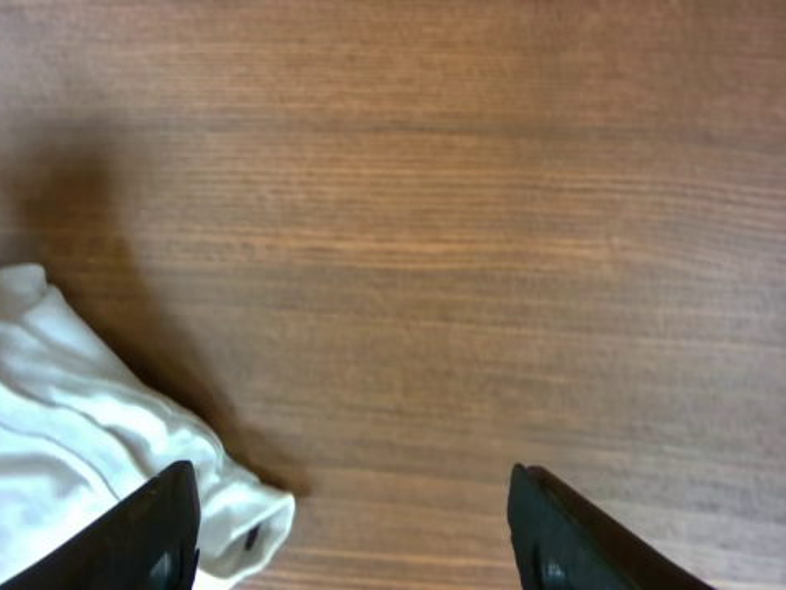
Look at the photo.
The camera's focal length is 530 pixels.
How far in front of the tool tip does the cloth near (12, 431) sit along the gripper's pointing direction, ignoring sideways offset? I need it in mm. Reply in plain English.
Roughly 81 mm ahead of the tips.

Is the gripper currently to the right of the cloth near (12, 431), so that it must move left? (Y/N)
Y

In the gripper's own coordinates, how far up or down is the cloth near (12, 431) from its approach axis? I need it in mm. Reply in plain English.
It's 55 mm down.

